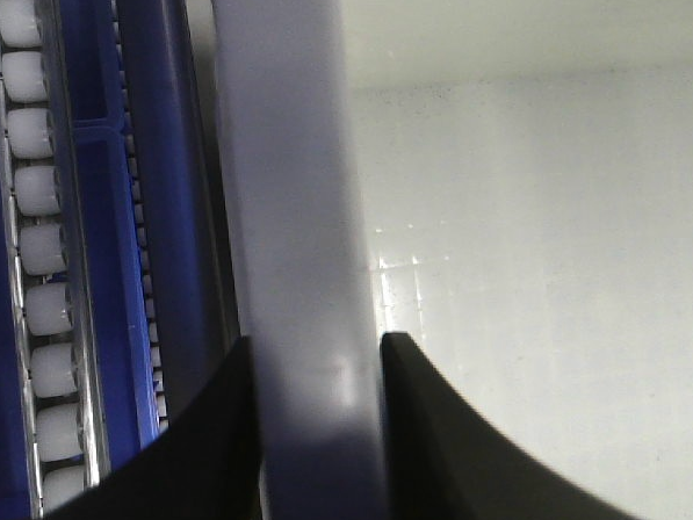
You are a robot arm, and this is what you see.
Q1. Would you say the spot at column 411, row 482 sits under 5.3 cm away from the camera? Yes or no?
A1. no

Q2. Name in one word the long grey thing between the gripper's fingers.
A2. Bar

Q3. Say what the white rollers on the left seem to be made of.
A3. White plastic

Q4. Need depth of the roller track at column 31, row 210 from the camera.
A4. Close to 33.5 cm.

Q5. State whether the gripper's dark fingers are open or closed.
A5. Partly open

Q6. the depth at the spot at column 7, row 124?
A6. 33.9 cm or so.

